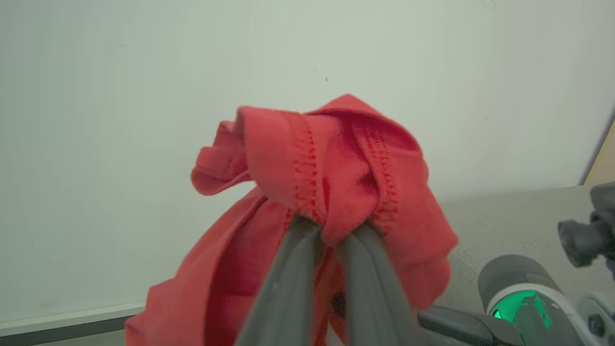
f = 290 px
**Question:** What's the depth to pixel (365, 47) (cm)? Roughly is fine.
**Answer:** About 58 cm.

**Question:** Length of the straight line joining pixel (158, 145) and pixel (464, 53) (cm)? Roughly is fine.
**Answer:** Straight line: 73 cm.

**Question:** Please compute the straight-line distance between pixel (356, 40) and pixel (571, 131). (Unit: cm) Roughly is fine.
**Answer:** 103 cm

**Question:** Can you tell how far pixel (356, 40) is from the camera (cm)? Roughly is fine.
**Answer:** Looks like 57 cm.

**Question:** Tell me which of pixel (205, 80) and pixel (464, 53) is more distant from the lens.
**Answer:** Farther: pixel (464, 53)

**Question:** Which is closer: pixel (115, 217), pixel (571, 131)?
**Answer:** Pixel (115, 217) is closer.

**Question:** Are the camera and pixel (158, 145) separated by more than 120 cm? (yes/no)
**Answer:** No.

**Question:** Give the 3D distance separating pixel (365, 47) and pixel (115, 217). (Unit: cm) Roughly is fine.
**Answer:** They're about 60 cm apart.

